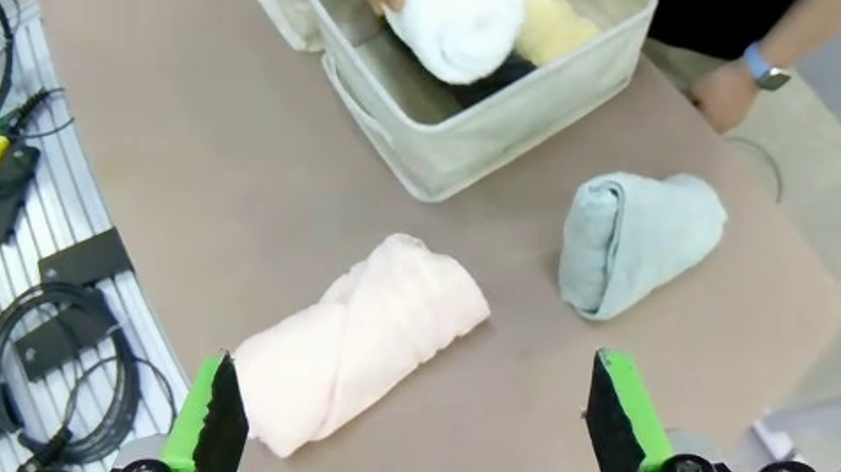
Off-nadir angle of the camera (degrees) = 20
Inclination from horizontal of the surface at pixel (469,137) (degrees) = 88
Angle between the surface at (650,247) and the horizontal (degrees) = 67
